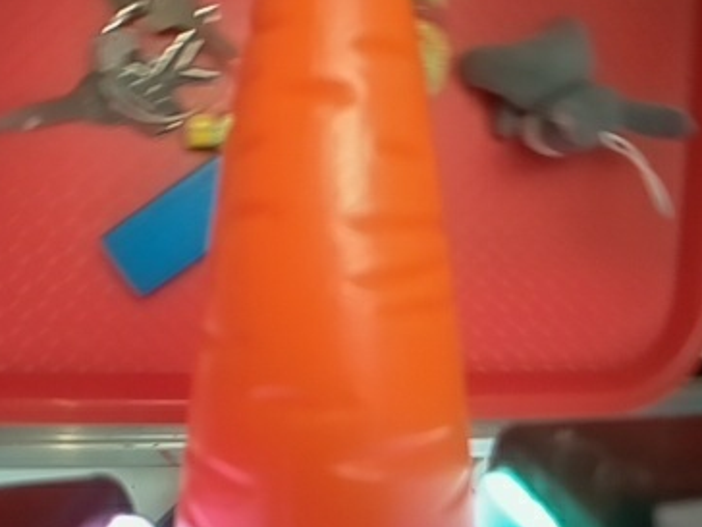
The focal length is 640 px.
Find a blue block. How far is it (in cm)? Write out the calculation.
Pixel: (162, 238)
Endpoints: (156, 197), (199, 258)
Size in pixels = √((199 − 156)² + (258 − 197)²) = 75 px
Actual size ≈ 2.9 cm
Depth = focal length × actual size / size in pixels = 640 × 2.9 / 75 = 24.7 cm
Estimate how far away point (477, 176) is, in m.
0.263
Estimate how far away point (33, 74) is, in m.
0.240
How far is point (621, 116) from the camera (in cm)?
23.2
